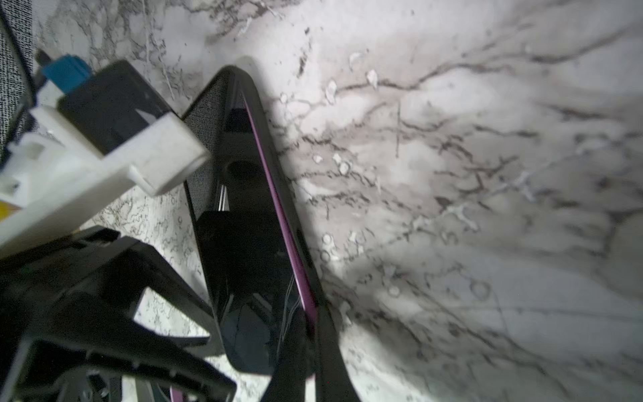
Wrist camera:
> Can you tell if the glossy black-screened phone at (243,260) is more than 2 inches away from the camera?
yes
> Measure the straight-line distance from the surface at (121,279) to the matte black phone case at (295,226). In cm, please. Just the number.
10.8
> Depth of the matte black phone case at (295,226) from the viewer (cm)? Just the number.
10.7
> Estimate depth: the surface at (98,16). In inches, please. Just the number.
9.0
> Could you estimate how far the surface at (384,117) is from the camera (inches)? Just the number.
3.6
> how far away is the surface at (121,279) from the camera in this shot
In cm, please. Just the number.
12.8
